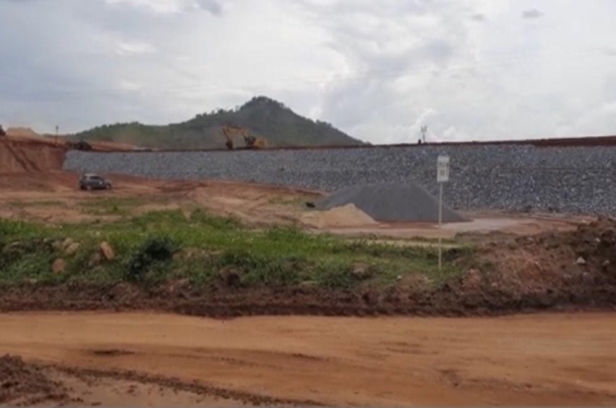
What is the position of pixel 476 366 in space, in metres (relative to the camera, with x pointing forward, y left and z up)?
(11.02, -2.09, -2.01)

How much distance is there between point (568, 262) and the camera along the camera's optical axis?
16.2 metres

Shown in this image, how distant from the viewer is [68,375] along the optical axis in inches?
394

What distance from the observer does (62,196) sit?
145 ft

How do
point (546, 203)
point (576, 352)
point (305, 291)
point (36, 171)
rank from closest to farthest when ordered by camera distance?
point (576, 352) → point (305, 291) → point (546, 203) → point (36, 171)

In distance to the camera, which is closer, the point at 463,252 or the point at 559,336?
the point at 559,336

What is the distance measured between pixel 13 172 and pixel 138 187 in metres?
9.92

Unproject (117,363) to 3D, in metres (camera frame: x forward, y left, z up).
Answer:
(11.01, 2.35, -1.97)

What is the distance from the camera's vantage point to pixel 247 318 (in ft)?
47.8

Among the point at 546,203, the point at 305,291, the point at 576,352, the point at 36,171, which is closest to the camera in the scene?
the point at 576,352

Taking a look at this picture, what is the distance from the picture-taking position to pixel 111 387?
9.39 meters

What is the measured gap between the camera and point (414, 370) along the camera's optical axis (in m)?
10.8

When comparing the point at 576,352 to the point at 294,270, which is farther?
the point at 294,270

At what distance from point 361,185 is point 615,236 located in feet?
85.8

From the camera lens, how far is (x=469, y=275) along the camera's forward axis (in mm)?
15594

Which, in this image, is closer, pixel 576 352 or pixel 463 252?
pixel 576 352

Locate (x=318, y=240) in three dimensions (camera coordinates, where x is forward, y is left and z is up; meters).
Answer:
(20.81, -0.25, -0.86)

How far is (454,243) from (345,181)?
28643mm

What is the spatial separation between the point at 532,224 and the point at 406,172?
17.5m

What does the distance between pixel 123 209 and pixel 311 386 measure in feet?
88.6

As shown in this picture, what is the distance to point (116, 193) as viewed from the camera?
47.2m

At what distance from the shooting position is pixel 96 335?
43.0ft

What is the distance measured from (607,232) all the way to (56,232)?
1198cm
